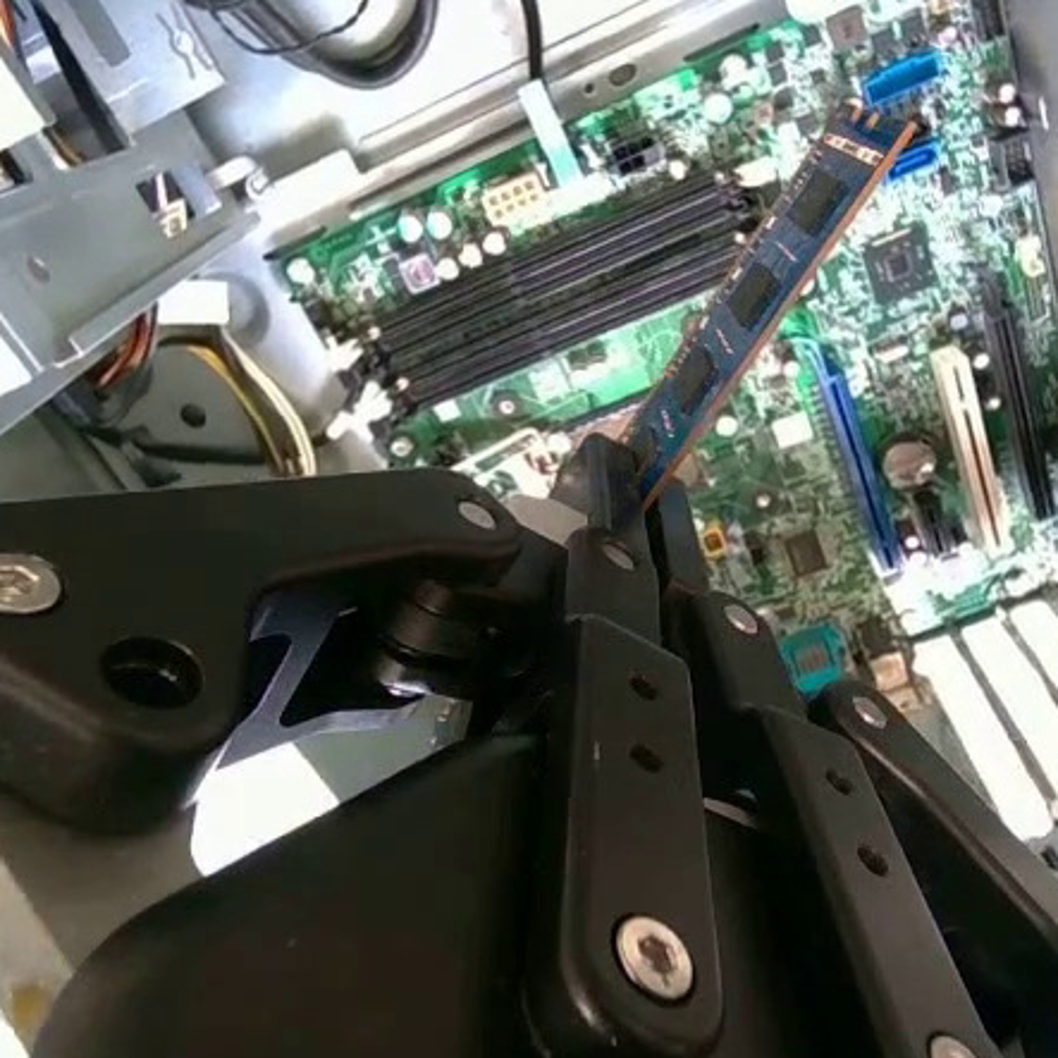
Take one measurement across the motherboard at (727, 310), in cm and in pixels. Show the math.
True size ≈ 23.5 cm
Edges: (626, 97), (889, 651)
Apparent size = √((889 − 626)² + (651 − 97)²) = 613 px
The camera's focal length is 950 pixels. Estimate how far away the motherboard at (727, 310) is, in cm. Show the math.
Distance from the camera = focal length × true size / apparent size = 950 × 23.5 / 613 = 36.4 cm
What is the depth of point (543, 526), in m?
0.129
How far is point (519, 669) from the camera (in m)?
0.111
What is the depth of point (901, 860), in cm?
8.4
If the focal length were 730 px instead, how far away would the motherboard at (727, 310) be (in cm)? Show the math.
Distance from the camera = focal length × true size / apparent size = 730 × 23.5 / 613 = 28.0 cm
